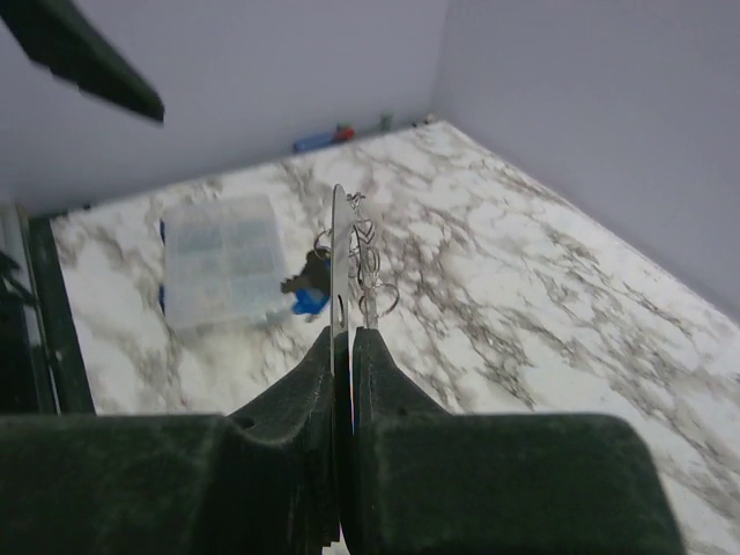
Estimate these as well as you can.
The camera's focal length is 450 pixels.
Give me the direct distance from the spot at (x=666, y=456) to the spot at (x=116, y=387). [millimetres] Leave out the unit.
548
How far away from the viewer does the spot at (x=556, y=157) sit? [millimetres] Leave out the unit.
738
quick q: the spot at (x=666, y=456) farther from cam than the spot at (x=493, y=169)?
No
Please report the distance between the lens and the spot at (x=619, y=361). [millimetres] Leave out the unit.
517
How far off is the spot at (x=689, y=69) from whoever took this picture? [millimetres] Leave out the unit.
536
Does the spot at (x=116, y=387) appear closer to the camera than the spot at (x=51, y=54) in this picture?
No
What's the straight distance from the spot at (x=493, y=169) over to the spot at (x=556, y=157)? [millimetres] Leave out the unit.
105
